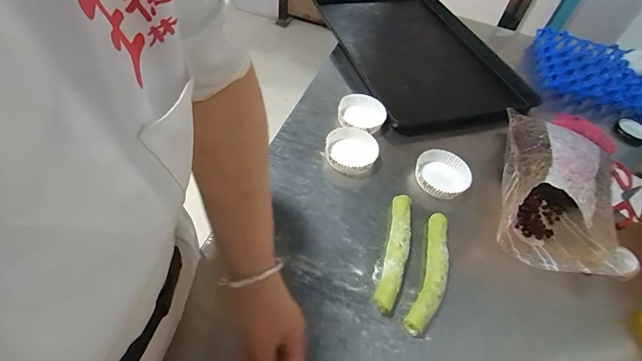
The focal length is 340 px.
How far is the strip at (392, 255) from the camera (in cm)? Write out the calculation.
Opposite edges: (406, 195), (383, 314)
Physical size ≈ 18.6 cm
Size in the image = √((406 − 383)² + (314 − 195)²) = 121 px
Depth = focal length × physical size / size in the image = 340 × 18.6 / 121 = 52.3 cm
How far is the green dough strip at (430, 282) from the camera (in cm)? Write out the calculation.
Opposite edges: (444, 215), (414, 336)
Physical size ≈ 18.5 cm
Size in the image = √((444 − 414)² + (336 − 215)²) = 125 px
Depth = focal length × physical size / size in the image = 340 × 18.5 / 125 = 50.3 cm
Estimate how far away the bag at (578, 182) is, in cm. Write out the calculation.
Opposite edges: (559, 125), (559, 271)
Physical size ≈ 25.3 cm
Size in the image = 271 − 125 = 146 px
Depth = focal length × physical size / size in the image = 340 × 25.3 / 146 = 58.9 cm
